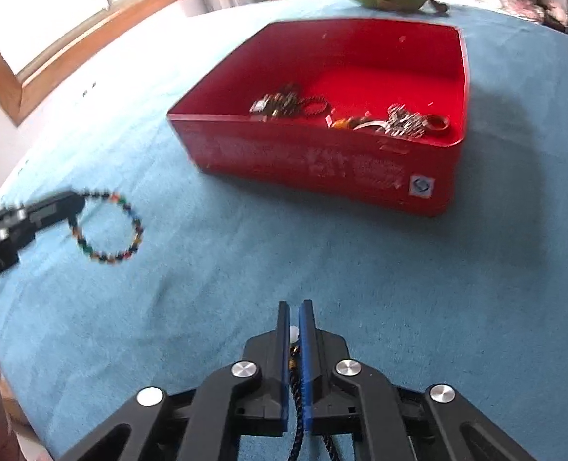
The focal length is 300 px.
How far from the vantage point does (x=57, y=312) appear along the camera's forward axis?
0.809 ft

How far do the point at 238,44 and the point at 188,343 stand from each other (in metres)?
0.528

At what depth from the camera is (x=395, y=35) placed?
29.1 centimetres

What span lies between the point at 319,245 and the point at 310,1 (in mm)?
677

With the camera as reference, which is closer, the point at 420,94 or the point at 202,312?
the point at 202,312

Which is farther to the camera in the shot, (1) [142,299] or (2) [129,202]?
(2) [129,202]

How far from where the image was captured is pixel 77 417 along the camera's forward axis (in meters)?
0.180

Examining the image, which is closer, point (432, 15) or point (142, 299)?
point (142, 299)

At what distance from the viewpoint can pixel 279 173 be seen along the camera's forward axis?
0.246 meters

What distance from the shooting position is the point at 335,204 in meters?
0.235

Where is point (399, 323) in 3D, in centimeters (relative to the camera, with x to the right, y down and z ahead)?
(7.2, 5.8, 17.4)

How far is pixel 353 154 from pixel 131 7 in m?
1.844

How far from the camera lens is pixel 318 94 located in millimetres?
327

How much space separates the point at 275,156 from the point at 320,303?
0.379 ft

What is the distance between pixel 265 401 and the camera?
7.3cm

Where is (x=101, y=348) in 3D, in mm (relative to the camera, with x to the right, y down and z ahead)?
(-159, 101, 213)

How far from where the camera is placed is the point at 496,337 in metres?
0.149
